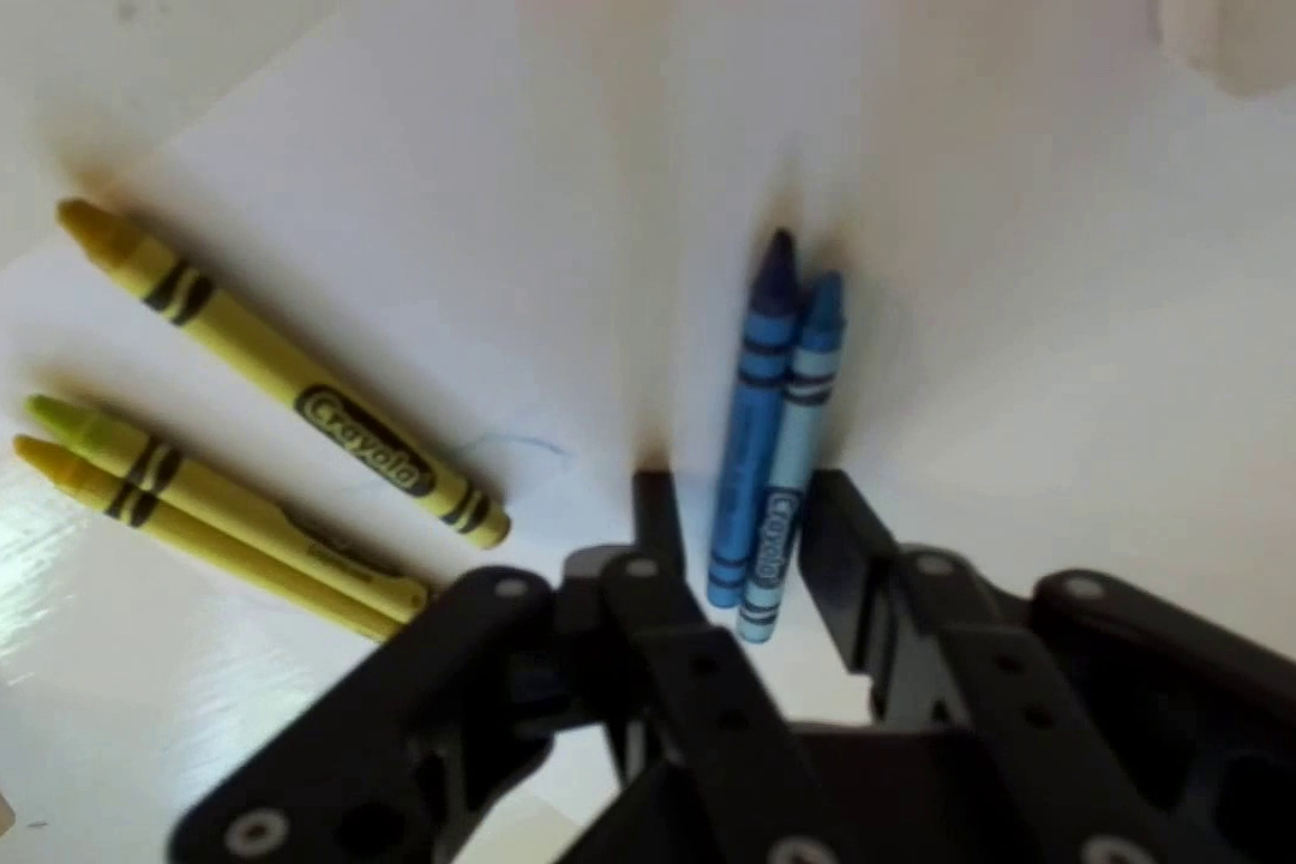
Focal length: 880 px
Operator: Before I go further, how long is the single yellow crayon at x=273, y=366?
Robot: End to end, the single yellow crayon at x=273, y=366 spans about 9.1 centimetres.
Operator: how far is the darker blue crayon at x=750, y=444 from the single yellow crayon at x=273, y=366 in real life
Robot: Measured in 3D, the distance from the single yellow crayon at x=273, y=366 to the darker blue crayon at x=750, y=444 is 8.0 centimetres.
